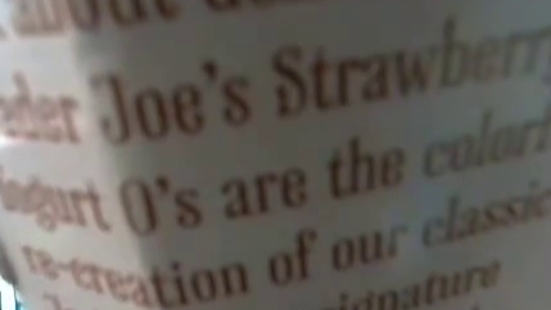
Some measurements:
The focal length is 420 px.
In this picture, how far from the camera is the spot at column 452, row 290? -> Roughly 3.6 cm.
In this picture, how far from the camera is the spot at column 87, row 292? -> Roughly 3.1 cm.
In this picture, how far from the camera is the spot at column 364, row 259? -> Roughly 3.3 cm.
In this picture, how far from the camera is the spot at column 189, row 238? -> Roughly 3.0 cm.
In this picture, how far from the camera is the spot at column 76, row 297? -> Roughly 3.2 cm.
